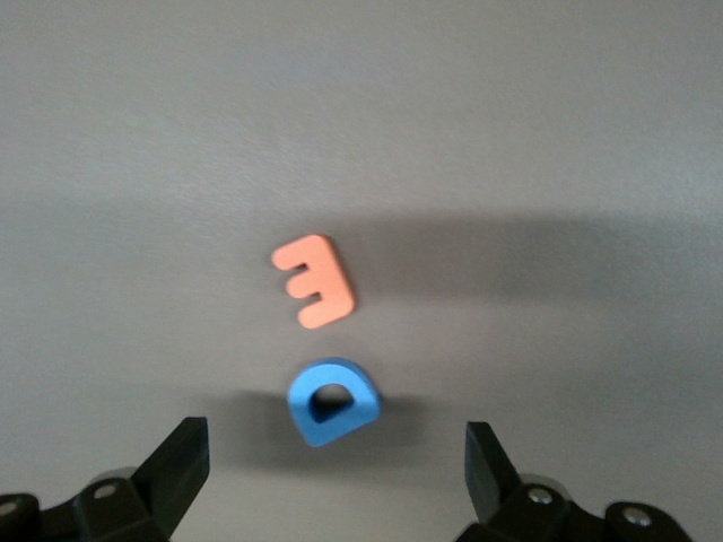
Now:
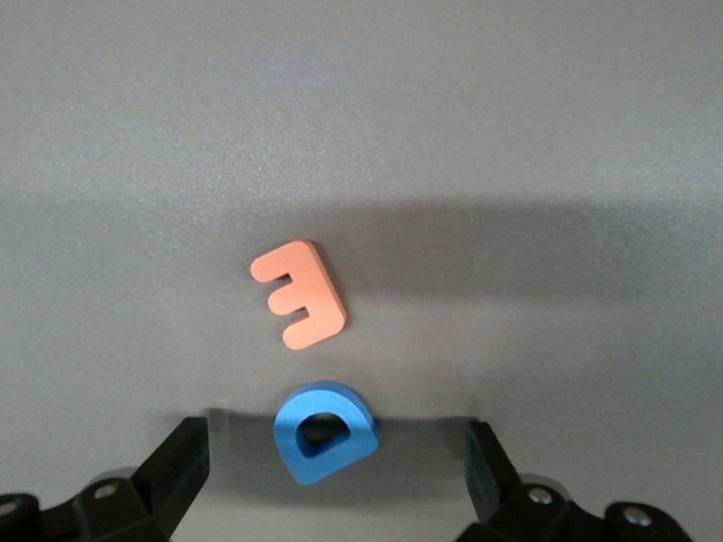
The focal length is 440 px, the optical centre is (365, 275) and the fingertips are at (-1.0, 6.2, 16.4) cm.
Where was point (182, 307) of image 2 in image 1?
[210, 290]
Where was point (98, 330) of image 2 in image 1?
[137, 309]
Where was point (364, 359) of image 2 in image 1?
[370, 339]
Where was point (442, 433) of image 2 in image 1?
[440, 408]
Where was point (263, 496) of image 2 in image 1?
[277, 458]
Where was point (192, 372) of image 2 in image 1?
[217, 347]
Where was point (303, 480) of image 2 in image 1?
[313, 443]
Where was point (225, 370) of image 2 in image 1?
[247, 346]
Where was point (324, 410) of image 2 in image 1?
[333, 382]
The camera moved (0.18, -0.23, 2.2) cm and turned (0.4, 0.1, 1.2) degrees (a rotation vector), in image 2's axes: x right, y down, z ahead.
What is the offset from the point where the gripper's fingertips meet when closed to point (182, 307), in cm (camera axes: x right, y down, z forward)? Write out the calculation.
Same point in image 1: (210, 290)
Lens distortion: small
With the camera's turn undone = (210, 290) rotated by (-0.4, -0.1, -1.2) degrees = (209, 296)
Shift in x = 209 - 182 = 27 px
Pixels from centre = 209 - 365 = -156 px
Depth = (focal length * move right - pixels from centre * move ahead) / shift = (440 * 0.18 - (-156) * 2.2) / 27 = (79.2 - (-343.2)) / 27 = 422.4 / 27 = 15.6 cm
Right of the camera = (x - centre x) * depth / focal length = (182 - 365) * 15.6 / 440 = -6.5 cm
Down from the camera = (y - centre y) * depth / focal length = (307 - 275) * 15.6 / 440 = 1.1 cm
From the fingertips = (right, down, depth) - fingertips = (-6.5, 1.1, 15.6) - (-1.0, 6.2, 16.4) = (-5.5, -5.1, -0.8) cm
Between the fingers? no
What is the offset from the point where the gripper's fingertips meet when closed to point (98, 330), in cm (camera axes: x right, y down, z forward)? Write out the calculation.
Same point in image 1: (137, 309)
Lens distortion: small
With the camera's turn undone = (137, 309) rotated by (-0.4, -0.1, -1.2) degrees = (137, 317)
Shift in x = 137 - 98 = 39 px
Pixels from centre = 137 - 365 = -228 px
Depth = (focal length * move right - pixels from centre * move ahead) / shift = (440 * 0.18 - (-228) * 2.2) / 39 = (79.2 - (-501.6)) / 39 = 580.8 / 39 = 14.9 cm
Right of the camera = (x - centre x) * depth / focal length = (98 - 365) * 14.9 / 440 = -9.0 cm
Down from the camera = (y - centre y) * depth / focal length = (330 - 275) * 14.9 / 440 = 1.9 cm
From the fingertips = (right, down, depth) - fingertips = (-9.0, 1.9, 14.9) - (-1.0, 6.2, 16.4) = (-8.0, -4.3, -1.5) cm
Between the fingers? no
